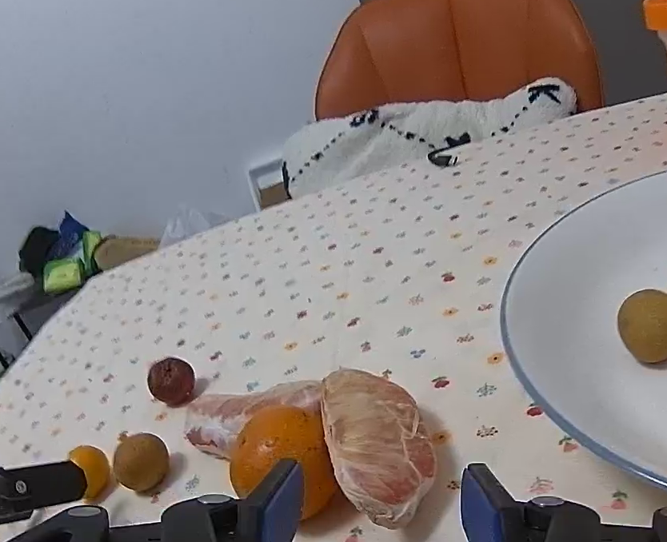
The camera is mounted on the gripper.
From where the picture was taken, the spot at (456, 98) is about 93.7 centimetres away.
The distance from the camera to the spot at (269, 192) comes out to 174.1 centimetres.
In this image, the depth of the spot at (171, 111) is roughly 173.5 centimetres.
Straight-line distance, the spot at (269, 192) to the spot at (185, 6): 61.5 centimetres.
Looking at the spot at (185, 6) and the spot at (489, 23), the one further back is the spot at (185, 6).
